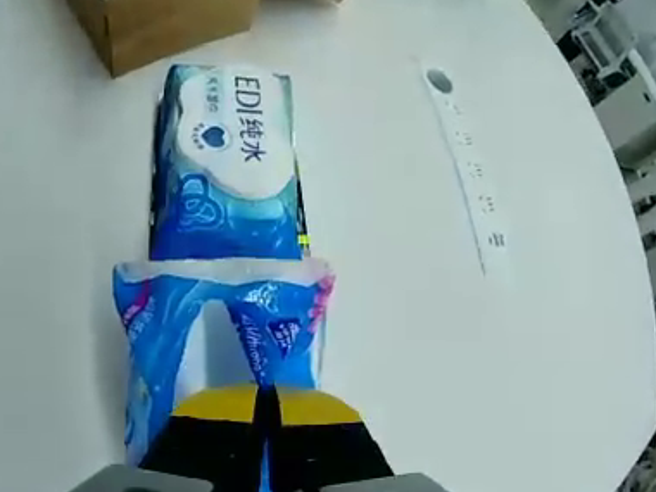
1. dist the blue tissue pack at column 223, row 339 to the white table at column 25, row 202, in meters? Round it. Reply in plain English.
The Euclidean distance from the blue tissue pack at column 223, row 339 to the white table at column 25, row 202 measures 0.21 meters.
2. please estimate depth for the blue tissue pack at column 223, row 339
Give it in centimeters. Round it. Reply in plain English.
From the lens, the blue tissue pack at column 223, row 339 is about 12 centimeters away.
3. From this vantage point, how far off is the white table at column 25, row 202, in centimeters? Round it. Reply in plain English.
The estimated depth of the white table at column 25, row 202 from the camera is 20 centimeters.
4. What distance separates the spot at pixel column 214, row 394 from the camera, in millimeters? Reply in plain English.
The camera sees the spot at pixel column 214, row 394 at a depth of 96 millimeters.
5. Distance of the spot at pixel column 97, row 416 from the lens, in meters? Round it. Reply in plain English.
From the viewpoint of this photo, the spot at pixel column 97, row 416 is 0.19 meters away.
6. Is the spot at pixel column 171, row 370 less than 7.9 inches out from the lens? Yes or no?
yes
